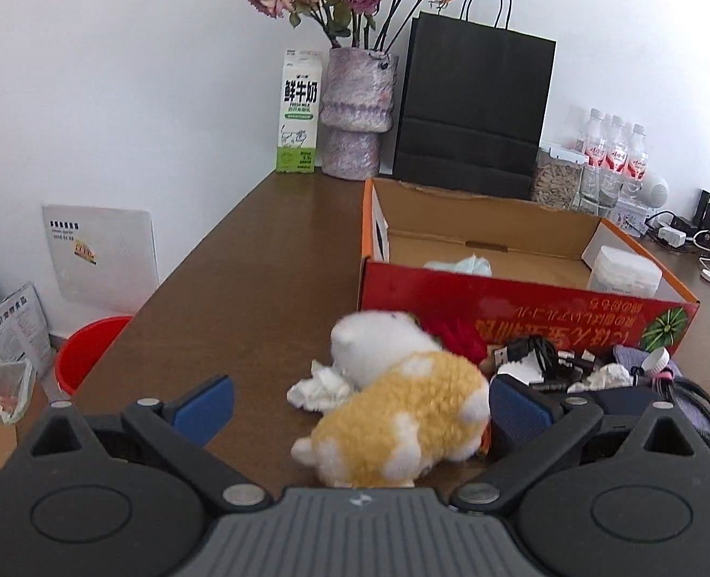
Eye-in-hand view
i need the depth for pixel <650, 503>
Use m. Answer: around 0.046 m
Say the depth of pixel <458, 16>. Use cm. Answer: around 61.5 cm
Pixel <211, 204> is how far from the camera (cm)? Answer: around 86.5 cm
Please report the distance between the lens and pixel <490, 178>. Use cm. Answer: around 67.4 cm
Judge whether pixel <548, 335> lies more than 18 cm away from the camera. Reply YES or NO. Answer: YES
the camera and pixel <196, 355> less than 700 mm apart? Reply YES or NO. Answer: YES
